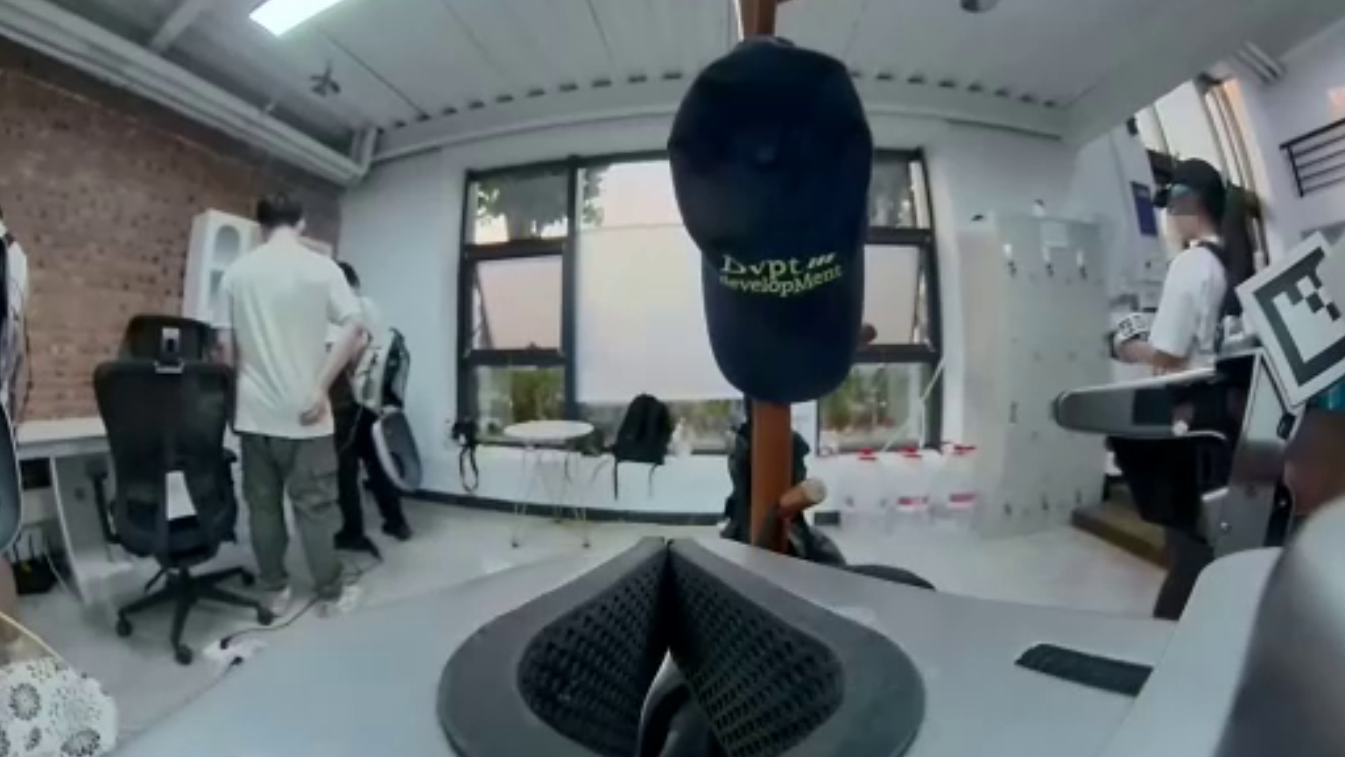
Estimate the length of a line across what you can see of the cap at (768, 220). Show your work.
Physical size ≈ 12.8 cm
Opposite edges: (684, 220), (868, 220)
Size in the image = 868 - 684 = 184 px
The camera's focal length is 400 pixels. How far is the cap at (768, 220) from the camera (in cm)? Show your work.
Distance = focal length * physical size / size in the image = 400 * 12.8 / 184 = 27.8 cm
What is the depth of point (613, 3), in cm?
165.3
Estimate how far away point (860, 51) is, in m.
1.90
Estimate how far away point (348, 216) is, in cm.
276.5
